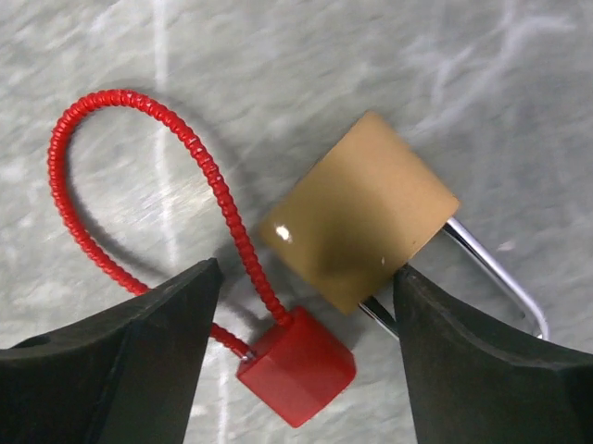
Query: which one closer to camera, the surface at (x=16, y=216) or the surface at (x=447, y=60)?
Result: The surface at (x=447, y=60), by the look of it.
Query: The surface at (x=20, y=114) and the surface at (x=10, y=228): distance (inches)?
Result: It comes to 1.7 inches.
Query: I need to know: is the surface at (x=10, y=228) over 13 inches from the camera?
Result: no
Query: What's the distance to the surface at (x=429, y=129) from the camera position (inches)?
Result: It's 5.5 inches away.
Query: depth of the surface at (x=538, y=206)
Use inches.
Result: The camera is 5.6 inches from the surface at (x=538, y=206).
